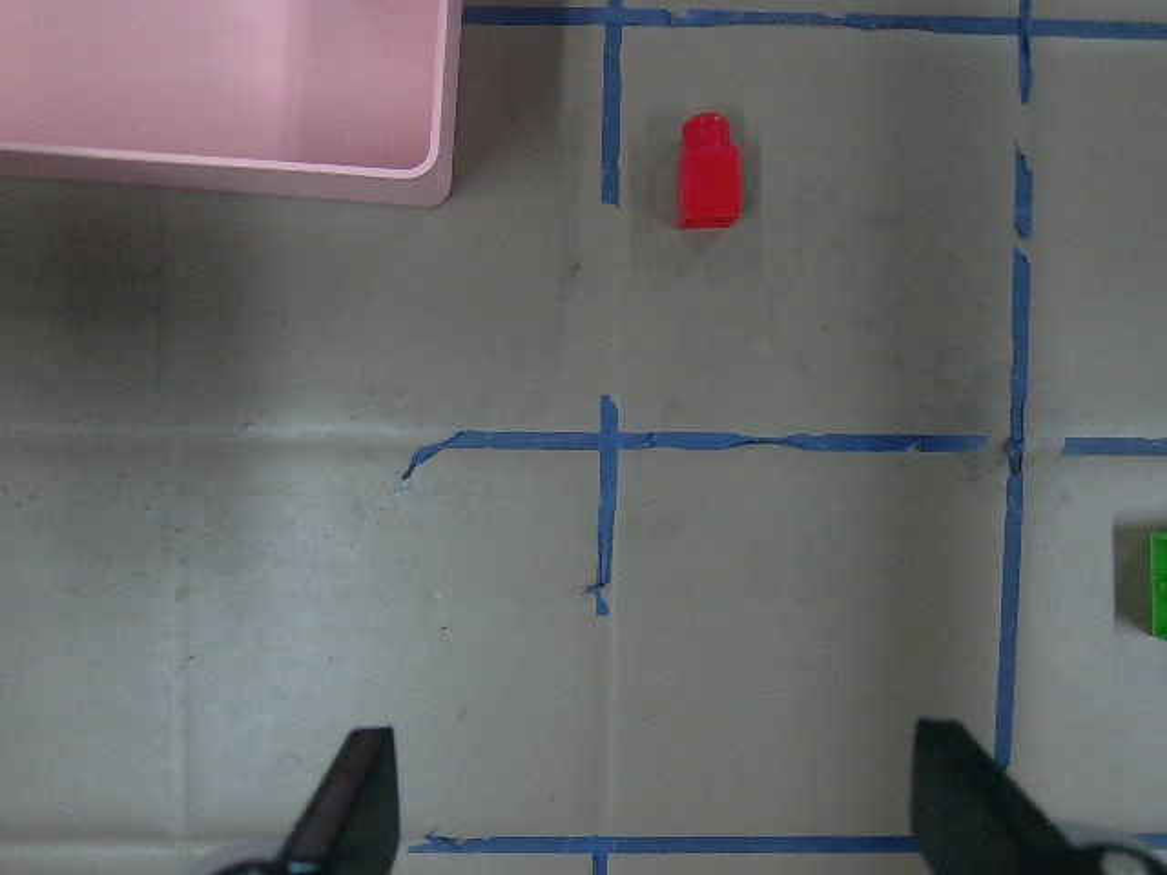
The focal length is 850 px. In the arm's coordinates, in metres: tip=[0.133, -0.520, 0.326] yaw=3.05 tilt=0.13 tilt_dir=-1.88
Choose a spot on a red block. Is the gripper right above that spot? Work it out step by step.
Red block: at (712, 159)
Spot straight below the gripper: (595, 544)
Gap right in the picture ≈ 0.065 m
Gap up in the picture ≈ 0.209 m
Picture right, in the arm's axes = (cos(yaw), sin(yaw)) = (cos(3.05), sin(3.05)) = (-0.996, 0.091)
Picture up, in the arm's axes = (-sin(yaw), cos(yaw)) = (-0.091, -0.996)
Move = gap right * picture right + gap up * picture up = 0.065 * (-0.996, 0.091) + 0.209 * (-0.091, -0.996) = (-0.084, -0.202) m
New position = tip + move = (0.133, -0.520) + (-0.084, -0.202) = (0.049, -0.722) m
Length of the move = sqrt((-0.084)^2 + (-0.202)^2) = 0.219 m
Lined up (within 0.02 m)? 0.219 >= 0.02, so no
